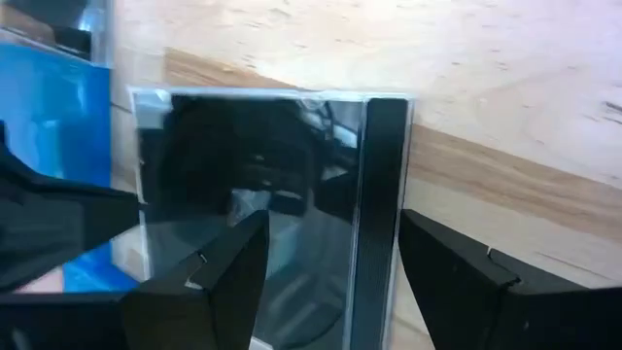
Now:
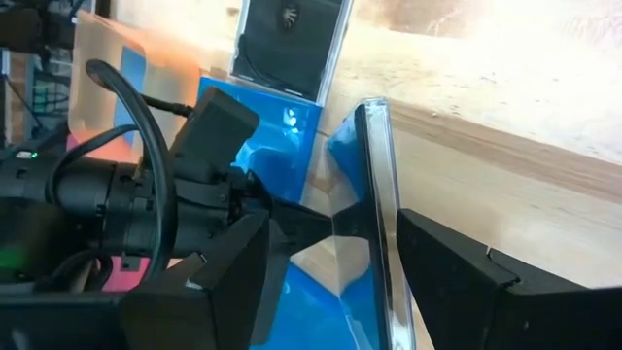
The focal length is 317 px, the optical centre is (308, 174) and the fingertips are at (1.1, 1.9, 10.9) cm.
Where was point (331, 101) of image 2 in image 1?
[118, 59]
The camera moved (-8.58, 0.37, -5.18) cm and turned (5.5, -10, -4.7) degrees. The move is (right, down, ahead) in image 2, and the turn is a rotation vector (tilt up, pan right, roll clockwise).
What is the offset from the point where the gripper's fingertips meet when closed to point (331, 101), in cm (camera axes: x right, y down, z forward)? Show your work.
Same point in image 1: (118, 59)
Lens distortion: small
Corrected for the turn = (118, 59) rotated by (-5.5, 10, 4.7) degrees = (198, 89)
Parallax in x = 198 − 331 = -133 px
Pixels from centre = 198 − 308 = -110 px
Depth = (focal length × move right − pixels from centre × move ahead) / parallax = (317 × (-8.58) − (-110) × (-5.18)) / (-133) = (-2719.86 − 569.8) / (-133) = -3289.66 / (-133) = 24.7 cm
Right of the camera = (x − centre x) × depth / focal length = (331 − 308) × 24.7 / 317 = 1.8 cm
Down from the camera = (y − centre y) × depth / focal length = (101 − 174) × 24.7 / 317 = -5.7 cm
Offset = (right, down, depth) − fingertips = (1.8, -5.7, 24.7) − (1.1, 1.9, 10.9) = (0.7, -7.6, 13.8) cm
Between the fingers? no
